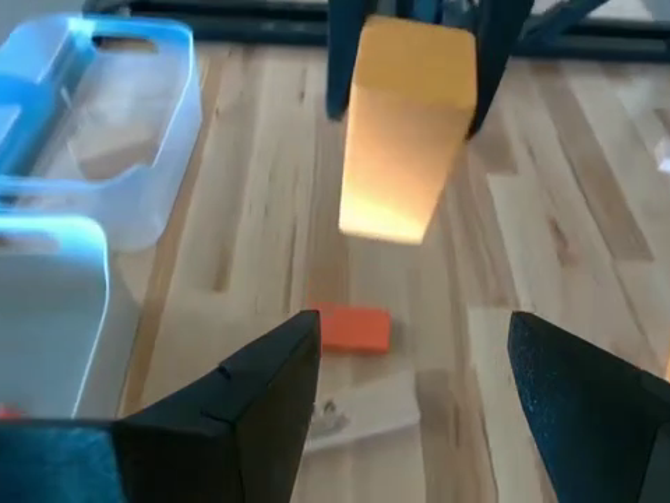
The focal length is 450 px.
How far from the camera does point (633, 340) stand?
1.028 feet

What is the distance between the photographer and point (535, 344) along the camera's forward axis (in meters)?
0.088

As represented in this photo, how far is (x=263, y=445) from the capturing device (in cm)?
7.0

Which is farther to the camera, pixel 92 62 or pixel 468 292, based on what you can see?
pixel 92 62

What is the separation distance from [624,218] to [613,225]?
0.016 m

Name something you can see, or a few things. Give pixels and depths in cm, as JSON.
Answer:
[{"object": "red-orange block", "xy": [355, 329], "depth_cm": 30.7}, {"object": "pale bar", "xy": [366, 411], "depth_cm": 28.8}]

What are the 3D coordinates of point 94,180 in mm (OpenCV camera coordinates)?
(-190, -56, 380)

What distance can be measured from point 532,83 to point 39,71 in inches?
19.24

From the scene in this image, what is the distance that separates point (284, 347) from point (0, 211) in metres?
0.307

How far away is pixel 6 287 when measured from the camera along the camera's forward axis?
323mm

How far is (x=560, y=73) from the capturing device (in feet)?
1.683

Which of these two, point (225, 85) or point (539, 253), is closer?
point (539, 253)

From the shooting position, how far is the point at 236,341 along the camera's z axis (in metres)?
0.319

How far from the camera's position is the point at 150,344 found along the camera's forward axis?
318 mm

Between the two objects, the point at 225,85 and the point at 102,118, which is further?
the point at 225,85

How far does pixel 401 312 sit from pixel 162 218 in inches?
7.91

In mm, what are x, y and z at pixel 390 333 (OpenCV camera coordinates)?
(40, 58, 321)

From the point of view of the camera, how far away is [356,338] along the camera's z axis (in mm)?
304
